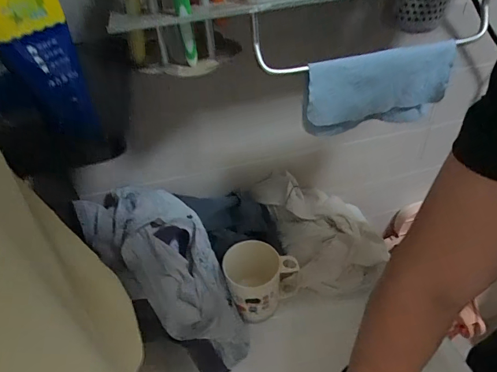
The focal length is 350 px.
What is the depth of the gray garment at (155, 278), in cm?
48.0
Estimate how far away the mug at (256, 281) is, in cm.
52.4
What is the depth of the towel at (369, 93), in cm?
37.5
